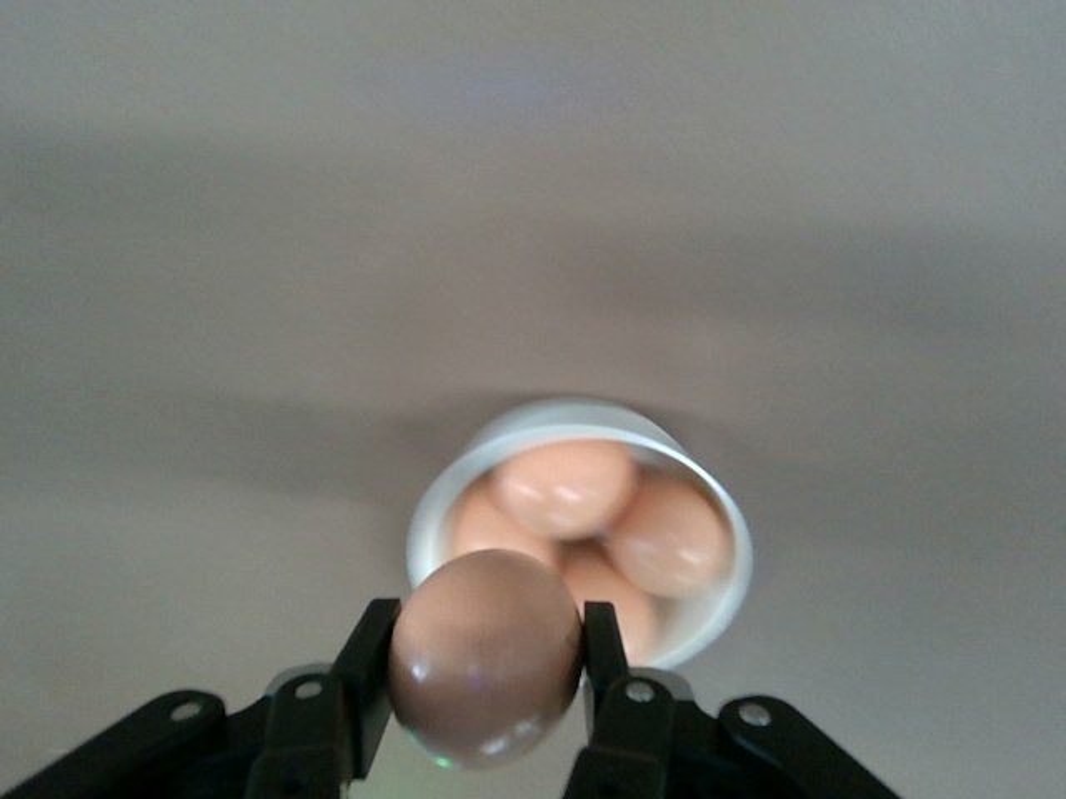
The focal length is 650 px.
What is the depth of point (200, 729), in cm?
10.4
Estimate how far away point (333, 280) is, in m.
0.232
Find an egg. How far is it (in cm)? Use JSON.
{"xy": [563, 490], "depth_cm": 21.3}
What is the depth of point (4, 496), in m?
0.280
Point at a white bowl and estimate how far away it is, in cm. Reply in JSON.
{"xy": [693, 620], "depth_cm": 24.4}
